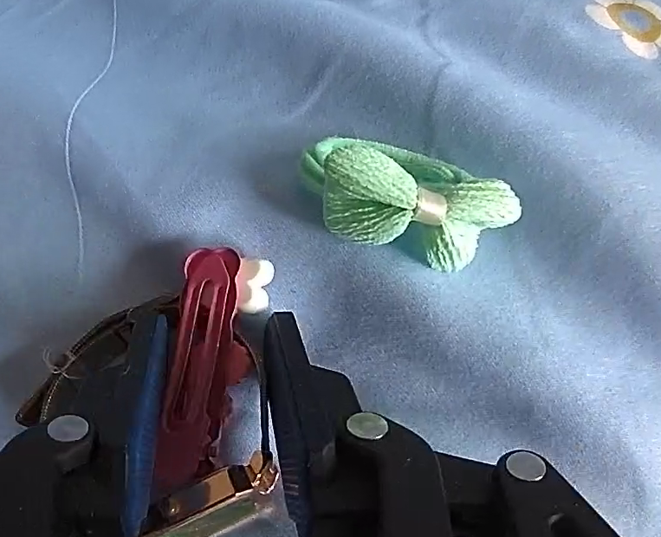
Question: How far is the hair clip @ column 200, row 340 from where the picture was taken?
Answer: about 11.9 cm

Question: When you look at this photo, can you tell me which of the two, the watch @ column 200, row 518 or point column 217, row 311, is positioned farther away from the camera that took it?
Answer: point column 217, row 311

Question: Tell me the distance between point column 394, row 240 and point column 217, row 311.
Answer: about 4.4 cm

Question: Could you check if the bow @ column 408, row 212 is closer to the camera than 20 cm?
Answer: yes

